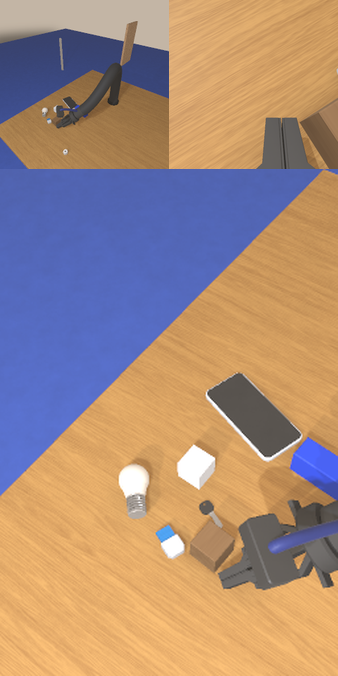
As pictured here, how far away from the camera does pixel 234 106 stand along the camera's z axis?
0.170 meters

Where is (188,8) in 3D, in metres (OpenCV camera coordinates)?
(-0.053, -0.063, 0.192)

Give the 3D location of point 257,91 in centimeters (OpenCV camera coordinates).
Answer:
(0.3, 0.5, 17.6)

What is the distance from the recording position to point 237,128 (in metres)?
0.165

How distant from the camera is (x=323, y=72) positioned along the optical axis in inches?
7.37

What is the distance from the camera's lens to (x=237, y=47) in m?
0.186

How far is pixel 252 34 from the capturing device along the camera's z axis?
19.1 centimetres

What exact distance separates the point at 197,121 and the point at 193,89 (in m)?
0.024

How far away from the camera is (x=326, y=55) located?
193mm

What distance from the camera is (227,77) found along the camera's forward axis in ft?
0.580

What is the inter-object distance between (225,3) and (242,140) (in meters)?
0.117

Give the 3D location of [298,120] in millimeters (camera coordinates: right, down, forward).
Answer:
(35, 27, 172)

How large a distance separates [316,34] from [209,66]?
0.097 meters

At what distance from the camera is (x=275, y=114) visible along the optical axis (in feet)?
0.563

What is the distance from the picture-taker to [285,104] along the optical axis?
175mm
